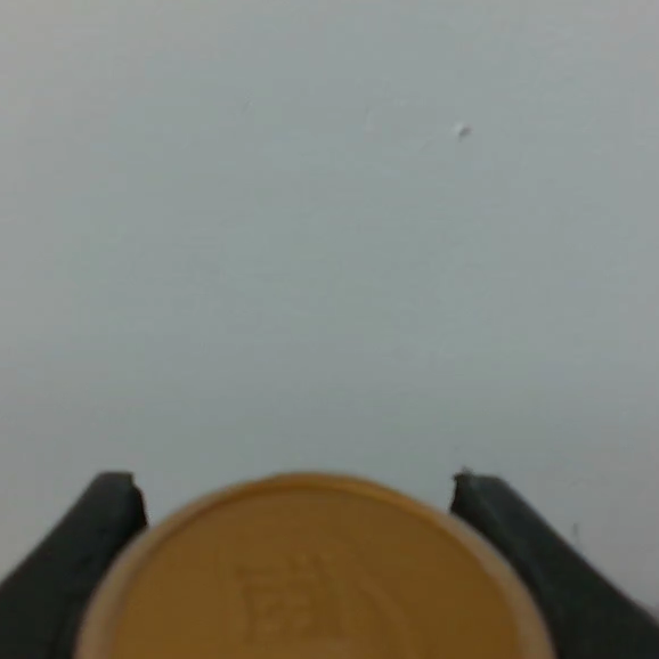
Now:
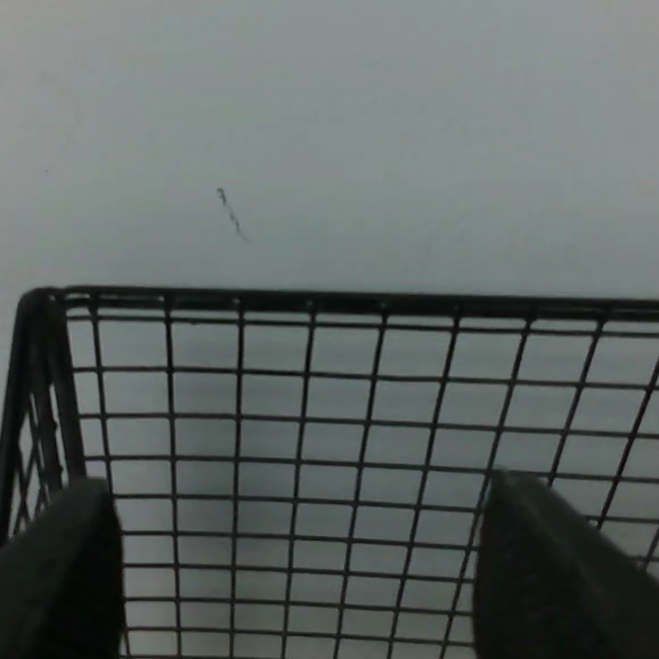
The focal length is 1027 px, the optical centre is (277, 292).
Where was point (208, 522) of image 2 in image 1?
out of view
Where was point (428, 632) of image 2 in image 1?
out of view
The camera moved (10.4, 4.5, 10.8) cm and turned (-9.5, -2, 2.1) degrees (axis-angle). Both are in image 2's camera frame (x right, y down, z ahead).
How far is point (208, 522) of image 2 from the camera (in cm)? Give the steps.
Match in image 1: out of view, so can't triangulate
Estimated depth ≈ 28.5 cm
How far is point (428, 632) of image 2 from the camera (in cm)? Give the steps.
Match in image 1: out of view, so can't triangulate
Estimated depth ≈ 31.1 cm
